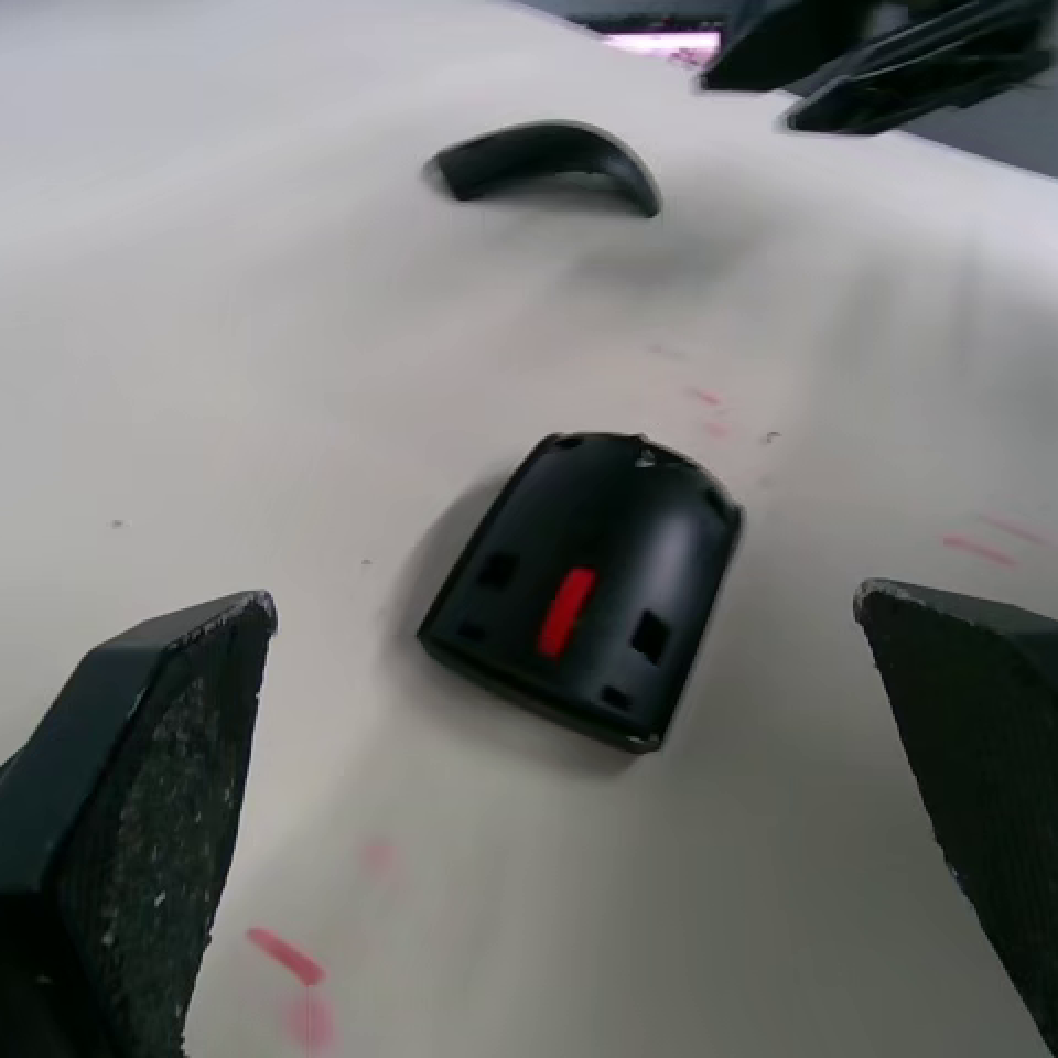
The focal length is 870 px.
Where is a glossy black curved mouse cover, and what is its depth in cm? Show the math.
Location: (576, 600)
Edge pixels: (483, 522), (701, 627)
Size in pixels = √((701 - 483)² + (627 - 522)²) = 242 px
Actual size ≈ 5.6 cm
Depth = focal length · actual size / size in pixels = 870 · 5.6 / 242 = 20.1 cm
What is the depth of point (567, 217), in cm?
40.6
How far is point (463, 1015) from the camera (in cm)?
14.3
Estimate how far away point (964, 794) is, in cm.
8.1
